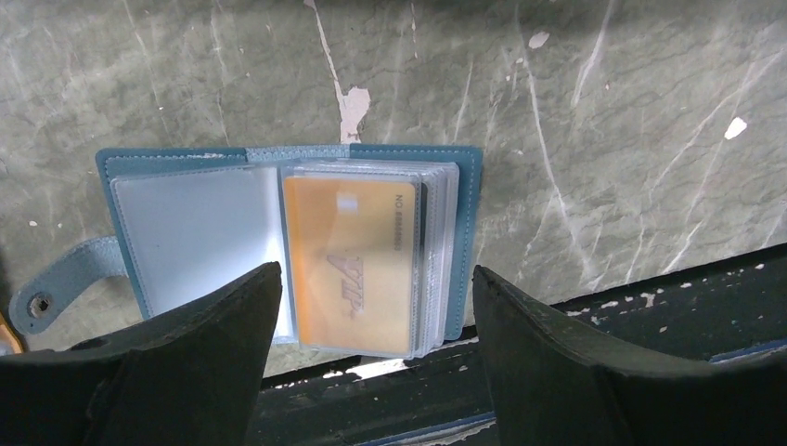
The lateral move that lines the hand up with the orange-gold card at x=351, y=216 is 0.011 m left.
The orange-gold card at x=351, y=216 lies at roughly 0.166 m from the camera.
